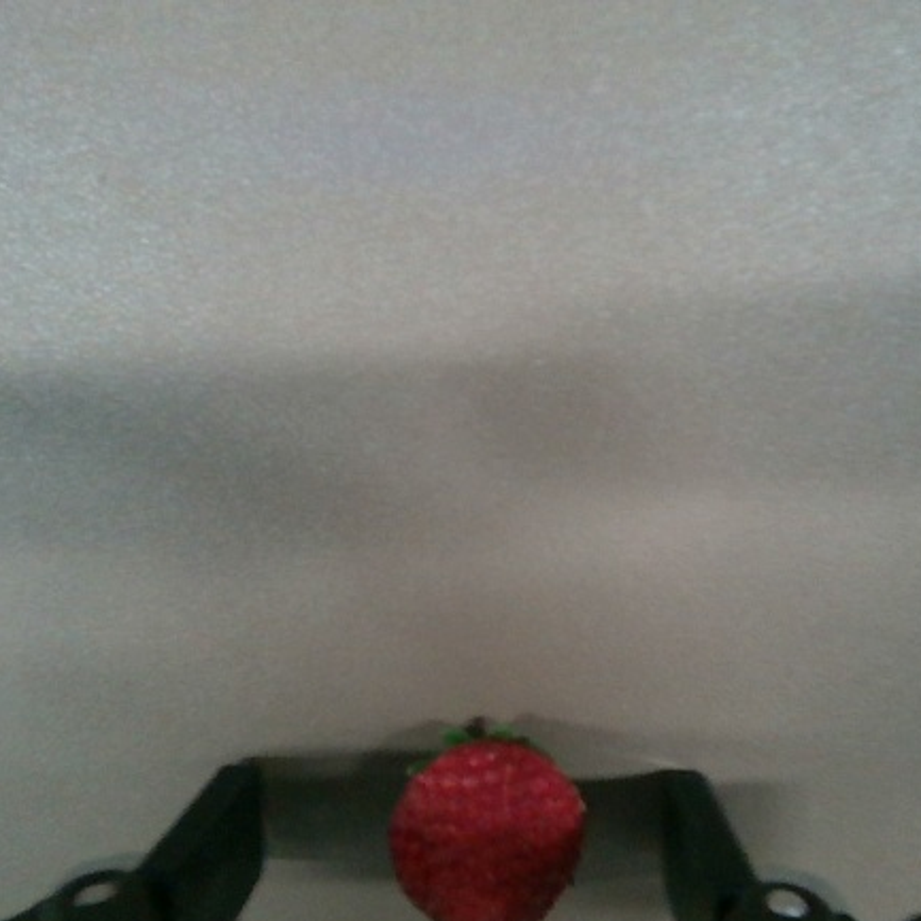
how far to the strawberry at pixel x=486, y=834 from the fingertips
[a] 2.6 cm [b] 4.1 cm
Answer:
b
